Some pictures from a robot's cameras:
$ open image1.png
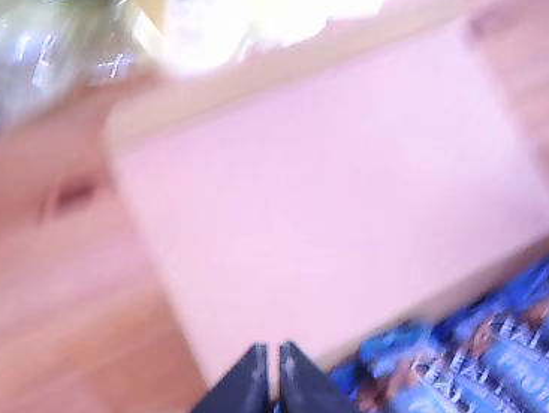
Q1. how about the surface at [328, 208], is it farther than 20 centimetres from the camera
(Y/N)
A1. Y

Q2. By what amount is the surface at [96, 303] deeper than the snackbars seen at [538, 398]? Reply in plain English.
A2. Around 12.4 centimetres, I think.

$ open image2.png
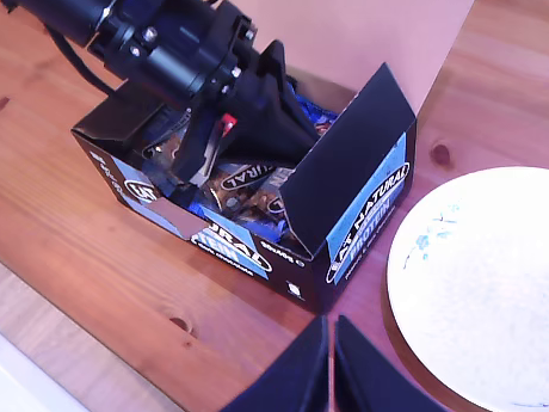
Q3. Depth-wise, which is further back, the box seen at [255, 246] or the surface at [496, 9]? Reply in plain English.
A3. The surface at [496, 9] is further.

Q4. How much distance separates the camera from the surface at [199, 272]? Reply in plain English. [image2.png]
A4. I'd say 45.0 centimetres.

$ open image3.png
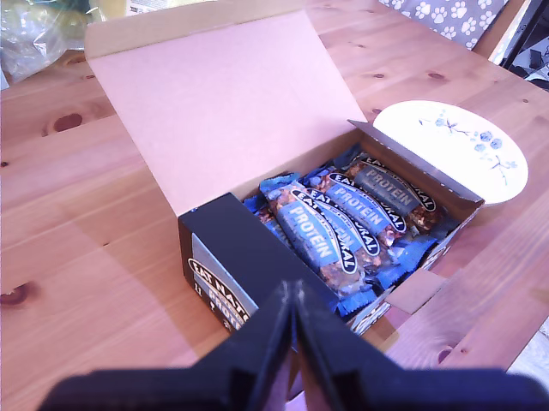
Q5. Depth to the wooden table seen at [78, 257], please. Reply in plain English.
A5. Close to 36.9 centimetres.

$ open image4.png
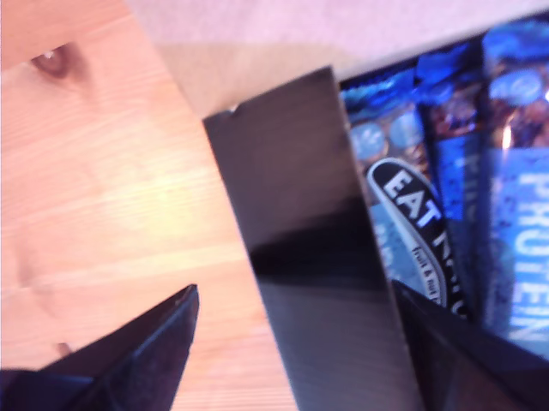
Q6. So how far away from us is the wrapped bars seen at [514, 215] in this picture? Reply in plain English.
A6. 11.3 centimetres or so.

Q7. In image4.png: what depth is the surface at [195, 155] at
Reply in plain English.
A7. Around 22.4 centimetres.

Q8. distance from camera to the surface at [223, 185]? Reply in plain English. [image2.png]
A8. 42.1 centimetres or so.

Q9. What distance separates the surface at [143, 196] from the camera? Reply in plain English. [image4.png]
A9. Looks like 24.1 centimetres.

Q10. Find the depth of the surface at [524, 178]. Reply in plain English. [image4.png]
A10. 10.9 centimetres from the camera.

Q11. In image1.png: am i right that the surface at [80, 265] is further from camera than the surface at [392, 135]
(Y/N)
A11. Y

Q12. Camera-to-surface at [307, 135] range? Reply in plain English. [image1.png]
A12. 37.9 centimetres.

